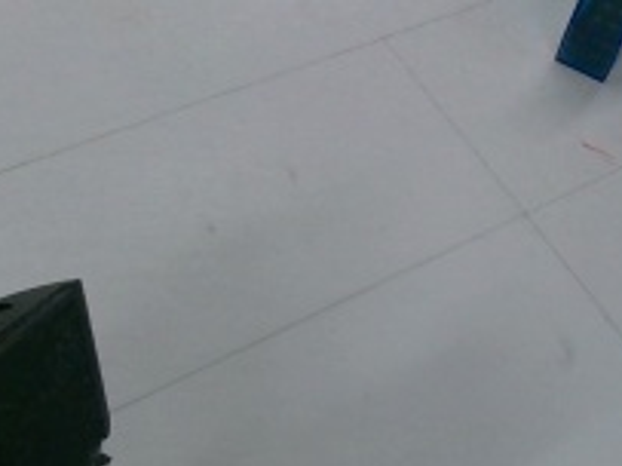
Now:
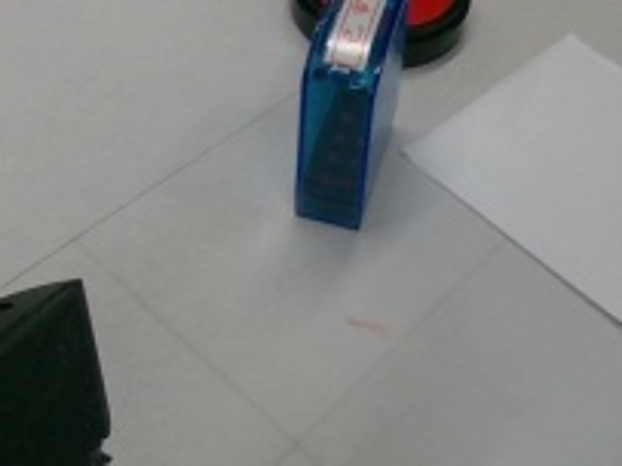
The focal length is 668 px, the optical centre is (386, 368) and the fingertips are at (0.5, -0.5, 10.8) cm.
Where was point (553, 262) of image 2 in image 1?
out of view
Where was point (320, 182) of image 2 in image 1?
[580, 40]
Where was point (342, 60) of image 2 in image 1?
out of view
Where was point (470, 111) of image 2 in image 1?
out of view
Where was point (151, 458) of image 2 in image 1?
[415, 194]
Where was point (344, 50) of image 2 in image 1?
out of view
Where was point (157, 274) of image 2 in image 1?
[442, 75]
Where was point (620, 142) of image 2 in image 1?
out of view
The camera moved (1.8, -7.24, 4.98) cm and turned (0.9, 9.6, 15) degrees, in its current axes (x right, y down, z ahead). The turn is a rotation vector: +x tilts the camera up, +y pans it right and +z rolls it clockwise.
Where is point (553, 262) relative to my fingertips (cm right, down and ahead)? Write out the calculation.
Match in image 1: out of view, so can't triangulate
Depth by eye ~ 21.2 cm
Right of the camera = (x - centre x) * depth / focal length = (553 - 386) * 21.2 / 668 = 5.3 cm
Down from the camera = (y - centre y) * depth / focal length = (262 - 368) * 21.2 / 668 = -3.4 cm
From the fingertips = (right, down, depth) - fingertips = (5.3, -3.4, 21.2) - (0.5, -0.5, 10.8) = (4.8, -2.9, 10.4) cm
Is that point where the fingertips would close? no
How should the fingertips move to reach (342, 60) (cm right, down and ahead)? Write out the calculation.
Match in image 1: out of view, so can't triangulate
Depth by eye ~ 16.5 cm
Right of the camera = (x - centre x) * depth / focal length = (342 - 386) * 16.5 / 668 = -1.1 cm
Down from the camera = (y - centre y) * depth / focal length = (60 - 368) * 16.5 / 668 = -7.6 cm
From the fingertips = (right, down, depth) - fingertips = (-1.1, -7.6, 16.5) - (0.5, -0.5, 10.8) = (-1.6, -7.1, 5.7) cm
Is that point where the fingertips would close? no
